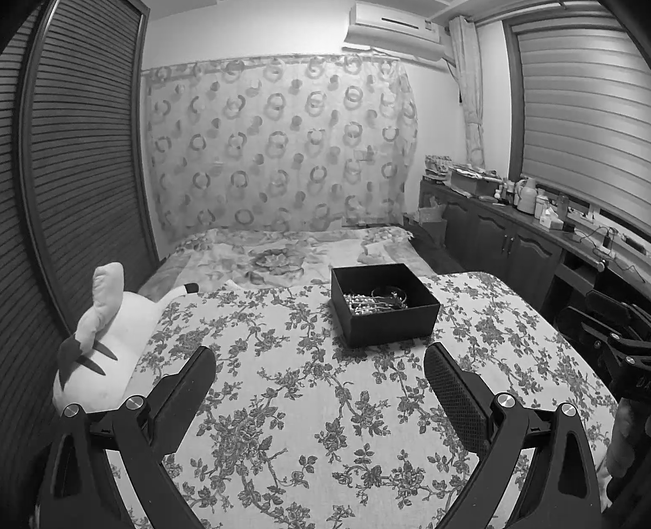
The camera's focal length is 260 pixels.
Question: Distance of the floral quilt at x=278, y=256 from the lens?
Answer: 126 centimetres.

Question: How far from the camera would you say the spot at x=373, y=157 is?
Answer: 208 centimetres.

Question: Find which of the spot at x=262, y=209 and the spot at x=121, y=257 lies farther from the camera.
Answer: The spot at x=262, y=209.

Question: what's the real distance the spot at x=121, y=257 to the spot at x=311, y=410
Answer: 104 centimetres.

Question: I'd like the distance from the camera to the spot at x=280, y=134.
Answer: 189 centimetres.

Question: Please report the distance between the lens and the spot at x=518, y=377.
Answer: 26 centimetres.

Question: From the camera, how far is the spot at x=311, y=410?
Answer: 25 centimetres.

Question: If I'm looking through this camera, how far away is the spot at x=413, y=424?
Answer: 23 centimetres.

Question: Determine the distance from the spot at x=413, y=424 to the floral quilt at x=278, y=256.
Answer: 110 centimetres.

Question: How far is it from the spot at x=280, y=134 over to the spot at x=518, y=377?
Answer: 212 centimetres.

